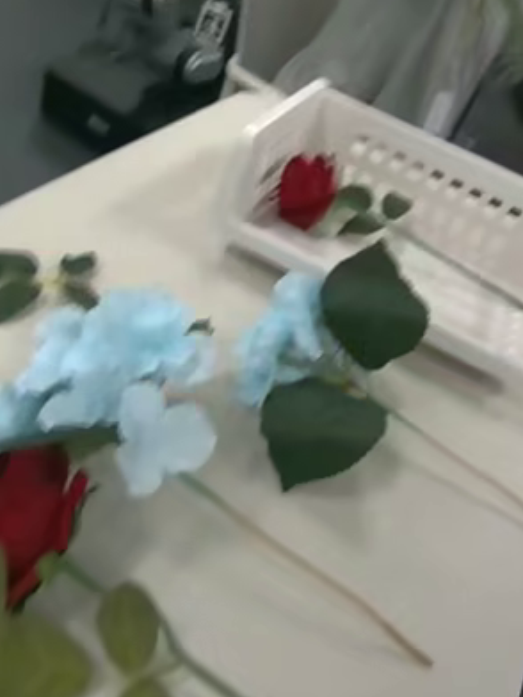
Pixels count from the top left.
Q: So how far away from us is pixel (470, 582) in this picture?
[a] 0.129 m [b] 0.494 m [c] 0.252 m [d] 0.066 m
A: [b] 0.494 m
Q: Is pixel (495, 621) nearer than 1 m to the camera or not?
[a] Yes [b] No
A: [a] Yes
Q: Depth reading at pixel (313, 496)?
[a] 0.504 m [b] 0.807 m
A: [a] 0.504 m
Q: Let me know the depth of pixel (118, 136).
[a] 2.190 m [b] 3.468 m [c] 5.490 m
A: [a] 2.190 m
Q: If you measured from the camera, would pixel (47, 283) or pixel (226, 660) be closer?
[a] pixel (226, 660) [b] pixel (47, 283)
A: [a] pixel (226, 660)
Q: Could you check if pixel (385, 312) is closer to the camera than 1 m?
[a] Yes [b] No
A: [a] Yes
Q: Taking depth into account, what's the distance between pixel (385, 312) and pixel (226, 660)?
[a] 0.132 m [b] 0.091 m [c] 0.192 m [d] 0.279 m
A: [d] 0.279 m
